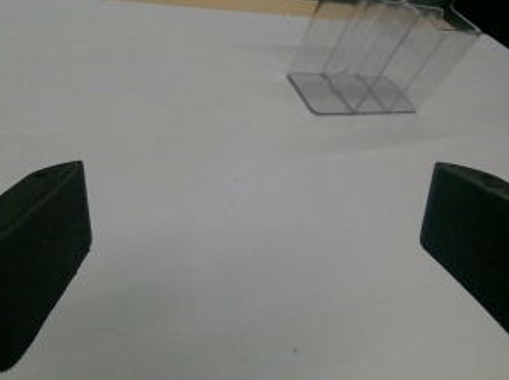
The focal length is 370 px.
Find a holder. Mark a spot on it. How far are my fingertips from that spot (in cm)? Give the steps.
Where the fingertips would meet: pixel (264, 181), depth ≈ 11.2 cm
Holder: pixel (379, 53), depth ≈ 27.7 cm
Forward = object depth - fingertip depth = 27.7 - 11.2 = 16.5 cm
Right of the fingertips ≈ 10.1 cm
Down from the fingertips ≈ -9.2 cm
Straight-line distance = √(forward² + right² + down²) = √(16.5² + 10.1² + (-9.2)²) = 21.4 cm
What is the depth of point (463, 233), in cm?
8.8
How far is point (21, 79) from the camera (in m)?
0.250
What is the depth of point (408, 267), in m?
0.233
